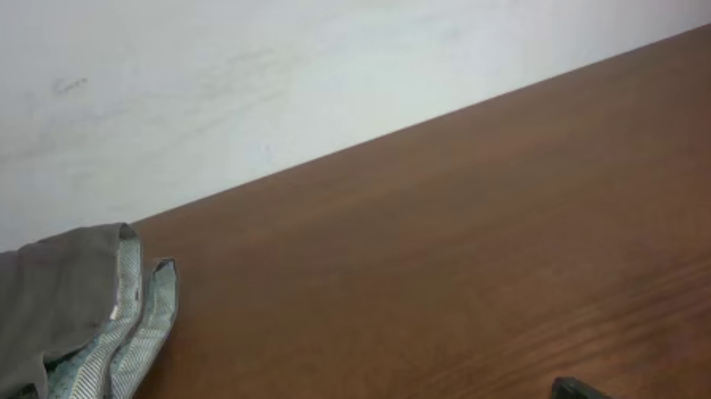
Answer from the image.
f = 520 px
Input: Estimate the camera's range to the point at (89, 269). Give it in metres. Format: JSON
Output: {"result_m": 0.37}
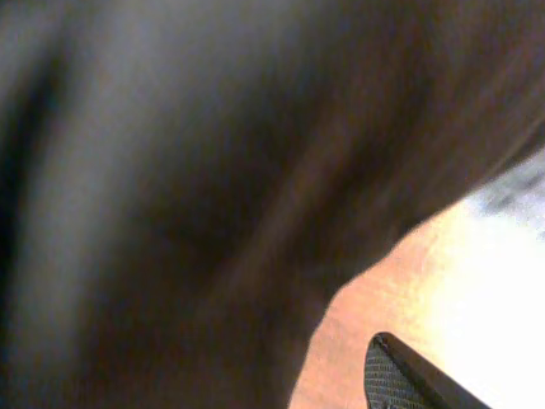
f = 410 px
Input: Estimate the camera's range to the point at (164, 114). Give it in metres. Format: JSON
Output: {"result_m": 0.19}
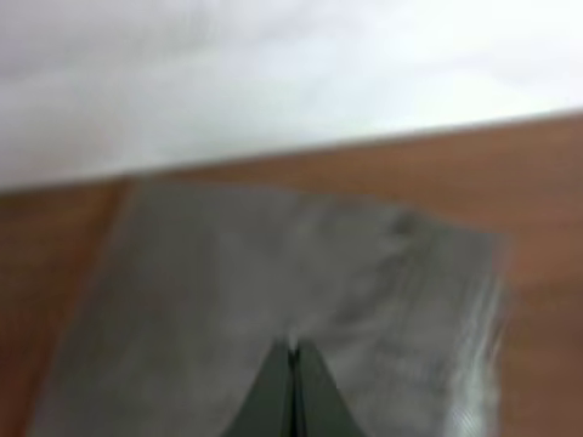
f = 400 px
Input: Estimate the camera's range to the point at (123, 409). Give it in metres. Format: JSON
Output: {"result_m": 0.27}
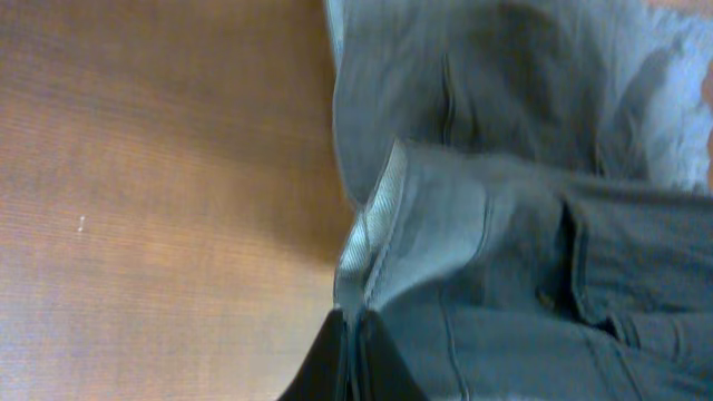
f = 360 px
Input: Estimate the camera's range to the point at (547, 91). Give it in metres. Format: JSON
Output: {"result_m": 0.35}
